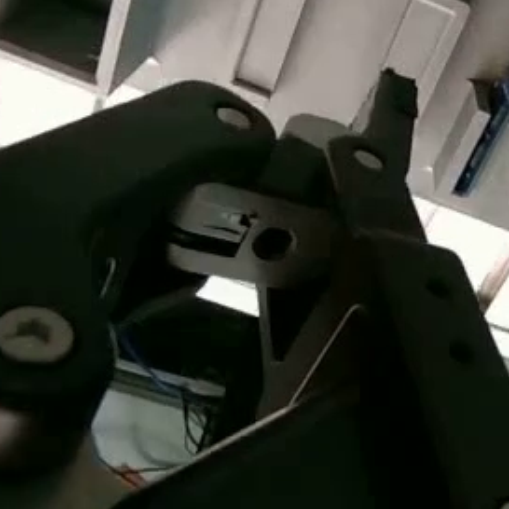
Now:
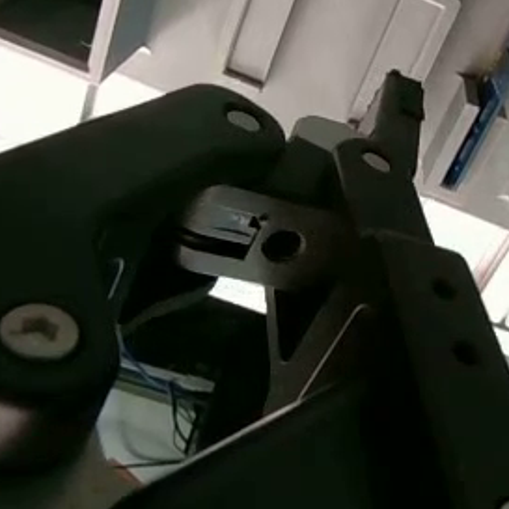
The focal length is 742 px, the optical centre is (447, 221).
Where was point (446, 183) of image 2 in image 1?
[458, 190]
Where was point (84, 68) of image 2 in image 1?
[92, 80]
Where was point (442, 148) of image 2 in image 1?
[454, 154]
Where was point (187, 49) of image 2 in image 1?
[195, 59]
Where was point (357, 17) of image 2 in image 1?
[365, 25]
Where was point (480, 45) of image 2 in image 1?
[490, 51]
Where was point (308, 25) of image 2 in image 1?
[317, 33]
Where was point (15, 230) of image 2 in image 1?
on the gripper
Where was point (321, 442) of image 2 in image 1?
on the gripper
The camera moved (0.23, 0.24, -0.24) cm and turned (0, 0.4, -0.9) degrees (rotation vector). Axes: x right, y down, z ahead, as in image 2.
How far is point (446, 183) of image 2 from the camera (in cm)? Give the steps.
In image 1: (458, 190)
Lens distortion: small
With the camera's turn undone = (458, 190) rotated by (0, -0.4, 0.9) degrees = (453, 190)
Disparity in x = 453 - 446 = 7 px, too small to triangulate
Estimated depth ~ 25.1 cm
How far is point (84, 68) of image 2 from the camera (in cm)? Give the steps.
In image 1: (92, 80)
Lens distortion: small
With the camera's turn undone = (92, 80) rotated by (0, -0.4, 0.9) degrees = (88, 74)
Disparity in y = 74 - 68 = 6 px, too small to triangulate
Estimated depth ~ 21.1 cm
